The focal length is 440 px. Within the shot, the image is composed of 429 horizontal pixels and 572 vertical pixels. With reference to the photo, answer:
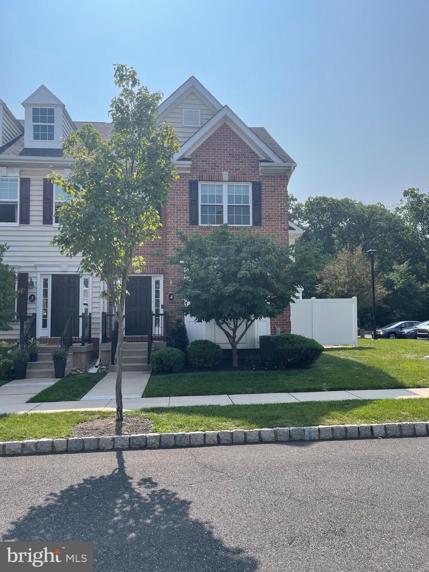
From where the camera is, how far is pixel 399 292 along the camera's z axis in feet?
135

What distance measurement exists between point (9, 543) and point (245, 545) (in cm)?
194

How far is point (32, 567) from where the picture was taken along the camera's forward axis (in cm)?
330

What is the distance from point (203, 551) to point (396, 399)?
604 cm

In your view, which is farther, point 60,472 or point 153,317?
point 153,317

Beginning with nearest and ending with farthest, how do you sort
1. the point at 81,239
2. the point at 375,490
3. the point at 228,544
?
the point at 228,544
the point at 375,490
the point at 81,239

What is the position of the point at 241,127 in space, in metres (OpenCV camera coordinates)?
(0.96, -5.52, 15.25)

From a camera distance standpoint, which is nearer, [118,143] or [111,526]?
[111,526]

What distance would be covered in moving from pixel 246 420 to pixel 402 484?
9.13 feet

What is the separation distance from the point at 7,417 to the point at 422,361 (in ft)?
37.3

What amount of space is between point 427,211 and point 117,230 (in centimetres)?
5175

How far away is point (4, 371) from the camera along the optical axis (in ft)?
39.8

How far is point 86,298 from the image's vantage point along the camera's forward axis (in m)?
15.2

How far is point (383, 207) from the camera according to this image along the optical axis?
2227 inches

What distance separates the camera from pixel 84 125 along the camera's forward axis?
24.4 ft

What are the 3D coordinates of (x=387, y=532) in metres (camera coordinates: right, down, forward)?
(1.48, 2.11, 3.73)

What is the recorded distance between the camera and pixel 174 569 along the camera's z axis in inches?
128

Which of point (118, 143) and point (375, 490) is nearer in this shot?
point (375, 490)

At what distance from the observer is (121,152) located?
745 cm

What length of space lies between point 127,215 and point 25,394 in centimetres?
559

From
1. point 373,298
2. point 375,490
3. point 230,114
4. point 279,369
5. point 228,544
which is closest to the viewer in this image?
point 228,544

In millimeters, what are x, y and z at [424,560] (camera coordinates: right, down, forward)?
(1595, 2085, 3320)

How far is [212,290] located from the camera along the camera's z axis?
37.1ft
